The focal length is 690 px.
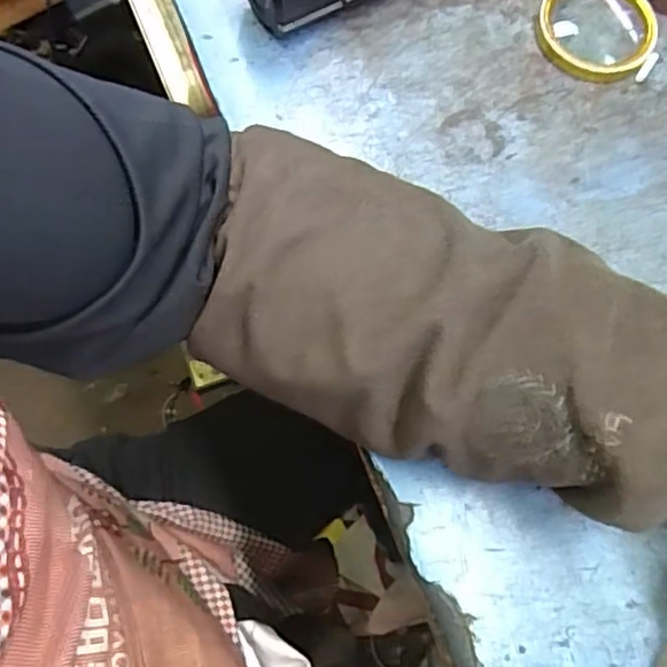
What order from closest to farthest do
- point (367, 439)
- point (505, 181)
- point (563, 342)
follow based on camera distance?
point (563, 342) < point (367, 439) < point (505, 181)

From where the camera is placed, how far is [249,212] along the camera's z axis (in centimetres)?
27.7

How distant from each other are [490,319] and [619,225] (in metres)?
0.157

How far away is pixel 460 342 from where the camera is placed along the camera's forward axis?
0.863 feet

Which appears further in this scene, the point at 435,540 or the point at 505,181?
the point at 505,181

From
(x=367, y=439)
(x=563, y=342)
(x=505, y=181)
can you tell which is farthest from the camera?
(x=505, y=181)

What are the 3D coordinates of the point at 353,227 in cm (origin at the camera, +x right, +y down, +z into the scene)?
(0.8, -4.3, 27.6)

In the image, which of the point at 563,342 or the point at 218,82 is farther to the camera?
the point at 218,82

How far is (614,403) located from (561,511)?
95 mm

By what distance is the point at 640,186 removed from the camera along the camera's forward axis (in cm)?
38.4

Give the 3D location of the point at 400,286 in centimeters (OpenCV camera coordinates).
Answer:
(2.6, -1.9, 26.9)

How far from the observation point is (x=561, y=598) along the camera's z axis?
1.017 feet

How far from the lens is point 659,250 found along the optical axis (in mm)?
372

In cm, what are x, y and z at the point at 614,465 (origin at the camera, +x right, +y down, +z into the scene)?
(10.3, 4.8, 25.2)

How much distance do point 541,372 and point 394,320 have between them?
5.9 cm

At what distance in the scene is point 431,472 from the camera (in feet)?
1.073

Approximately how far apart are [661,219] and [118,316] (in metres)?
0.292

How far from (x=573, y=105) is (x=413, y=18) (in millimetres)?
109

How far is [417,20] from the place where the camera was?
417mm

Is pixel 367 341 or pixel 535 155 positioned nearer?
pixel 367 341

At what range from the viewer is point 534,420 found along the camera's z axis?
0.266 m

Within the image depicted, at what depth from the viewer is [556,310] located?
0.254 meters

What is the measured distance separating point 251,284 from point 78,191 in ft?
0.234
